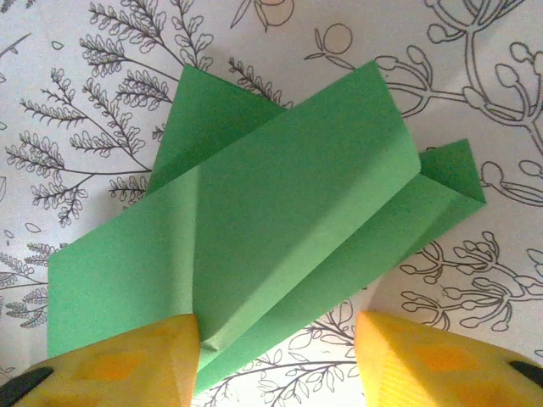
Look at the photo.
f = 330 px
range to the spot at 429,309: 8.7 centimeters.
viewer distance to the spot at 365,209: 7.1 centimeters.
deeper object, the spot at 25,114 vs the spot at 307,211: The spot at 25,114.
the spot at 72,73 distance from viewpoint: 10.0 centimeters.
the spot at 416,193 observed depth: 7.7 centimeters.
